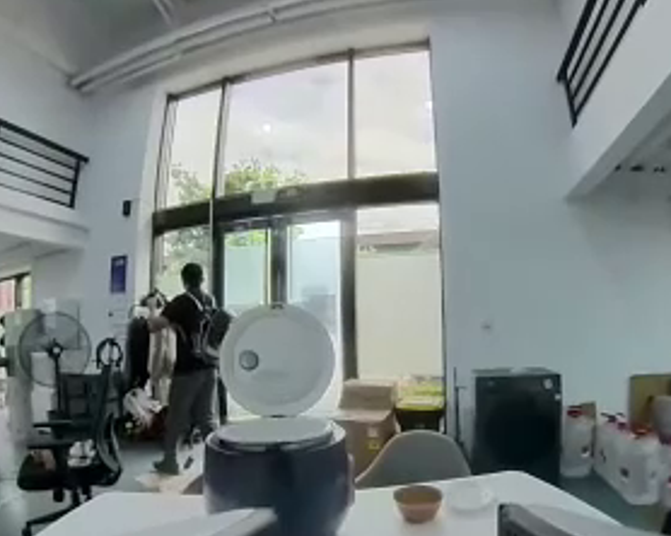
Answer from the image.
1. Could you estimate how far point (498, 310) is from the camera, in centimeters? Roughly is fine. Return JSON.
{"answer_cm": 315}
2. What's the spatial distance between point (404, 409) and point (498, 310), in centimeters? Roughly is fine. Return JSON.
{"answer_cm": 127}
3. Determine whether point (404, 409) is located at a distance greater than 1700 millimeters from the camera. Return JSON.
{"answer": true}
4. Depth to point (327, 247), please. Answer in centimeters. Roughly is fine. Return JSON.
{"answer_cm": 405}
